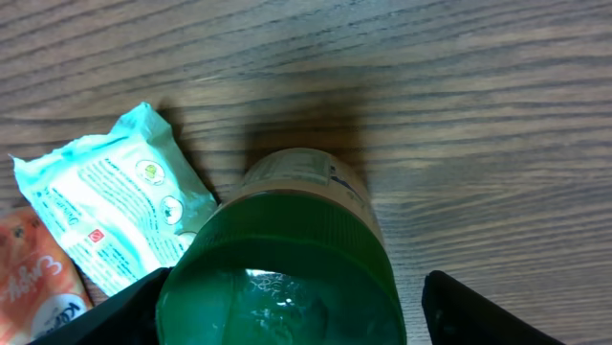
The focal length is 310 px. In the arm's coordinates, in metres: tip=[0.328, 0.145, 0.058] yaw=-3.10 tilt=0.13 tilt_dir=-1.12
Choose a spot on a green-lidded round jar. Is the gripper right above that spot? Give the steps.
Green-lidded round jar: at (281, 281)
Where the gripper would land: (310, 201)
Offset right in the image ≈ -0.002 m
Offset up in the image ≈ 0.020 m, after correcting for the viewing angle (in raw pixels, the point is below the landing spot)
Image right, in the arm's axes = (cos(yaw), sin(yaw)) = (cos(-3.10), sin(-3.10)) = (-0.999, -0.042)
Image up, in the arm's axes = (-sin(yaw), cos(yaw)) = (0.042, -0.999)
Move = offset right × image right + offset up × image up = -0.002 × (-0.999, -0.042) + 0.020 × (0.042, -0.999) = (0.003, -0.020) m
New position = tip + move = (0.328, 0.145) + (0.003, -0.020) = (0.331, 0.125) m
Distance to move = √(0.003² + (-0.020)²) = 0.02022 m
Lined up (within 0.02 m)? 0.02022 ≥ 0.02, so no
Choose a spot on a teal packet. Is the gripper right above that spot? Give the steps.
Teal packet: at (120, 197)
Where the gripper would land: (310, 201)
Offset right in the image ≈ -0.083 m
Offset up in the image ≈ 0.009 m
Image right, in the arm's axes = (cos(yaw), sin(yaw)) = (cos(-3.10), sin(-3.10)) = (-0.999, -0.042)
Image up, in the arm's axes = (-sin(yaw), cos(yaw)) = (0.042, -0.999)
Move = offset right × image right + offset up × image up = -0.083 × (-0.999, -0.042) + 0.009 × (0.042, -0.999) = (0.083, -0.006) m
New position = tip + move = (0.328, 0.145) + (0.083, -0.006) = (0.411, 0.139) m
Distance to move = √(0.083² + (-0.006)²) = 0.083 m
Lined up (within 0.02 m)? 0.083 ≥ 0.02, so no
